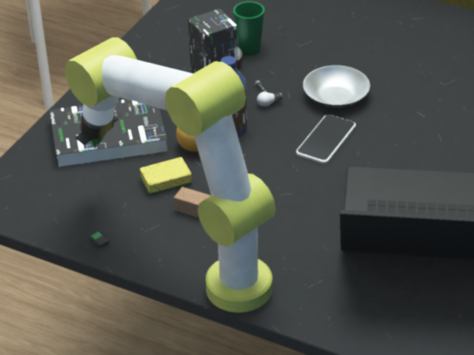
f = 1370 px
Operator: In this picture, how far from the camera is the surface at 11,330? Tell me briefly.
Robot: Around 355 cm.
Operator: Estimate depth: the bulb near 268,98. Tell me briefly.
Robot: Depth: 287 cm.
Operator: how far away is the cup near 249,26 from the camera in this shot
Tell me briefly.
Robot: Depth: 298 cm.
